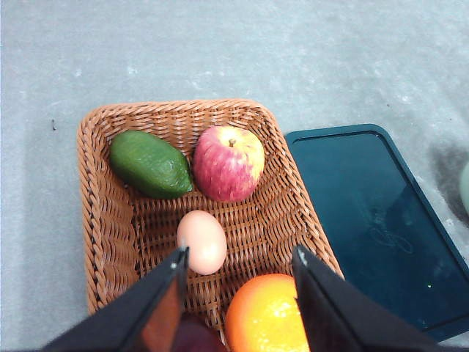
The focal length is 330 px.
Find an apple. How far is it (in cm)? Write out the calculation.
Location: (229, 162)
Edge pixels: (219, 201), (236, 127)
Size in pixels = √((236 − 219)² + (201 − 127)²) = 76 px
Actual size ≈ 7.6 cm
Depth = focal length × actual size ÷ size in pixels = 330 × 7.6 ÷ 76 = 33.0 cm
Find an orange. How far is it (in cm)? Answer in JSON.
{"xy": [267, 315], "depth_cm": 24.7}
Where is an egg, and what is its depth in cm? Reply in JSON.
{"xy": [202, 241], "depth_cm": 28.7}
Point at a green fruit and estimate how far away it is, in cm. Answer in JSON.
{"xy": [150, 165], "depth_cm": 30.3}
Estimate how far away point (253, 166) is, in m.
0.312
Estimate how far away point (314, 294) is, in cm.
9.8
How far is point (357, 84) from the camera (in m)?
0.532
